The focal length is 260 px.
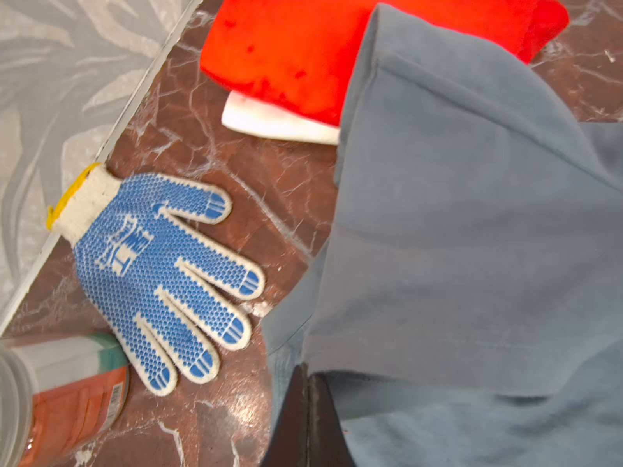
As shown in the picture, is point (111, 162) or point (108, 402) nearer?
point (108, 402)

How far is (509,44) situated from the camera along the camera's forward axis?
18.9 cm

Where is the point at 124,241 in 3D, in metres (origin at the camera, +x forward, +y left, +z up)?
(0.234, 0.169, -0.007)

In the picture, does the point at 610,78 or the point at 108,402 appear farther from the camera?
the point at 610,78

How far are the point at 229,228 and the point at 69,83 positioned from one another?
241 mm

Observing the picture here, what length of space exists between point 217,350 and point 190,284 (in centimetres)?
5.7

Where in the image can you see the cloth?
[502,242]

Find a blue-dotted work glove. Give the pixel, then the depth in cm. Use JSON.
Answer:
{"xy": [161, 267], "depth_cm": 22.9}

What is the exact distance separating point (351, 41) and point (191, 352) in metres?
0.26

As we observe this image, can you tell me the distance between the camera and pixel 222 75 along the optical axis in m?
0.22

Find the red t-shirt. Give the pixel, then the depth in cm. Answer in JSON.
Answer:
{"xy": [290, 53], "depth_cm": 20.7}

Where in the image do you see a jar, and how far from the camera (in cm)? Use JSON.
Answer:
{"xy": [15, 403], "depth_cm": 14.5}

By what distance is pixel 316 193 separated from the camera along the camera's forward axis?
0.23 metres

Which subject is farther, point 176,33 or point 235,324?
point 176,33

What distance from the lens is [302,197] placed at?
234 mm

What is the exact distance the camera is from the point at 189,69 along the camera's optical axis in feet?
0.90

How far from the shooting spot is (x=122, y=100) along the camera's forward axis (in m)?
0.33

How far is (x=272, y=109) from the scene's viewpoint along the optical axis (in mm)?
226

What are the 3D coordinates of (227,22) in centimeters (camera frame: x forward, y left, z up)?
(22.0, 7.1, 16.7)

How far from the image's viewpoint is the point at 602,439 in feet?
0.55

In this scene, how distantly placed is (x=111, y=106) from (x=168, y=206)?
0.624ft
